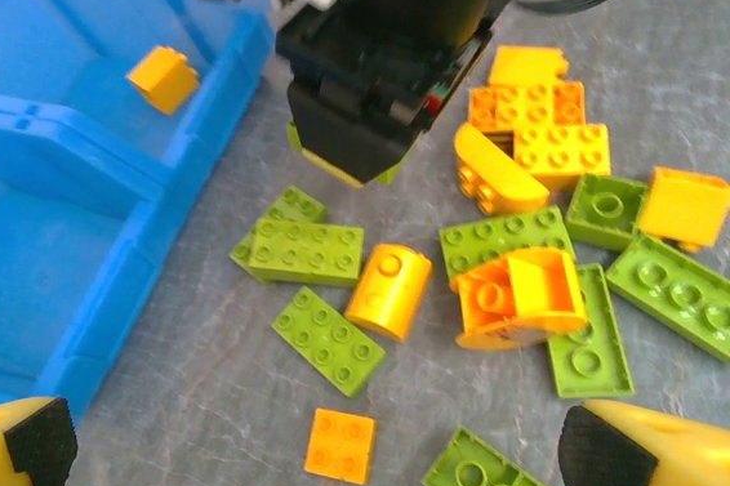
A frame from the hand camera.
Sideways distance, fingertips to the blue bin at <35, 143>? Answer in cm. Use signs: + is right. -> -16.8
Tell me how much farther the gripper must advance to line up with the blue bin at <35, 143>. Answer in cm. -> 22.0
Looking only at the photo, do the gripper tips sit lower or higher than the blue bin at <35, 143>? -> lower
